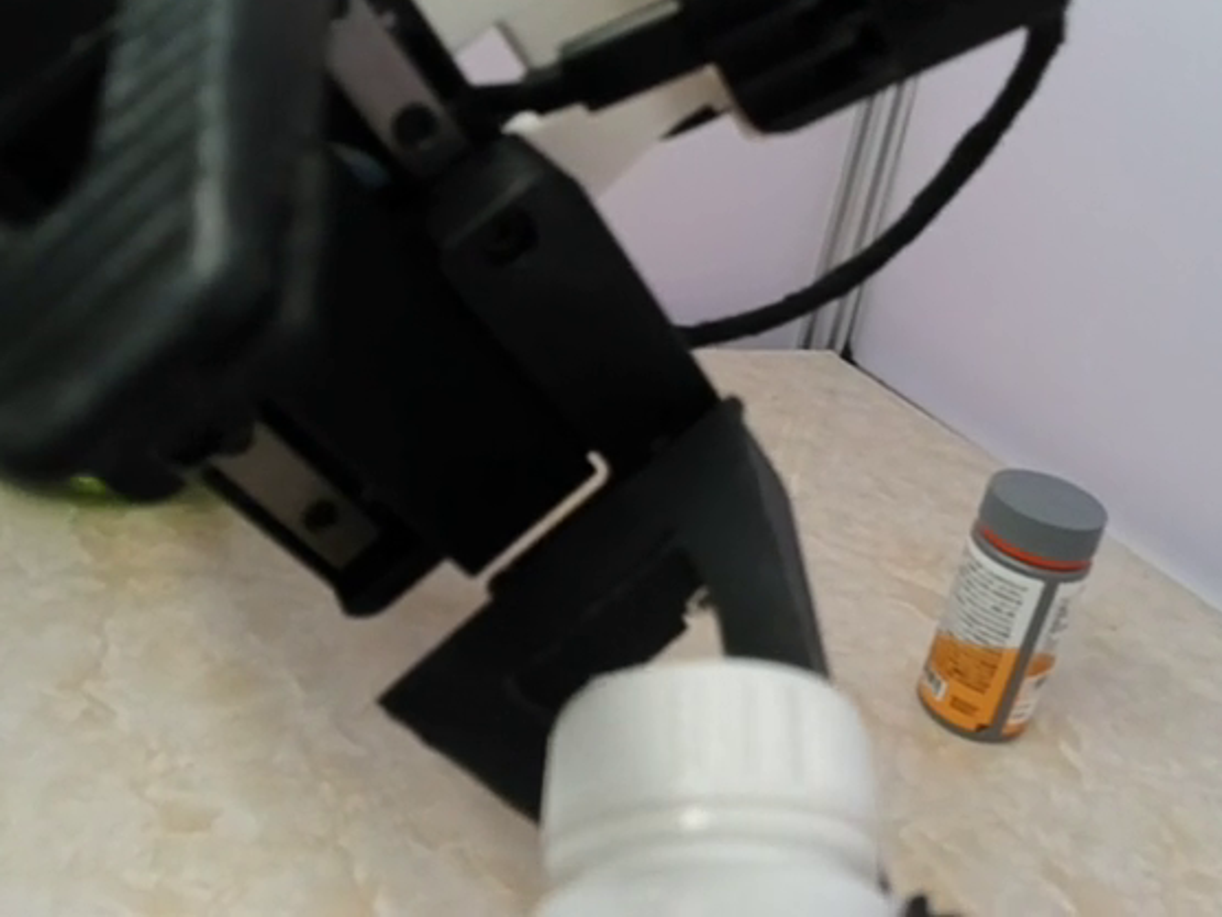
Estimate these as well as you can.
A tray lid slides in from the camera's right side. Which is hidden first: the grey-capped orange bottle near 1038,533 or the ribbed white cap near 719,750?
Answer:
the grey-capped orange bottle
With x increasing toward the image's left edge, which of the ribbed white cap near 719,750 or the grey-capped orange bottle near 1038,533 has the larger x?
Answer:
the ribbed white cap
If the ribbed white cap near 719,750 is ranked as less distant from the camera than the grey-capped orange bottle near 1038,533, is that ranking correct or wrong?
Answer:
correct
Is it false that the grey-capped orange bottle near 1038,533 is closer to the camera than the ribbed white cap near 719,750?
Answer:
yes
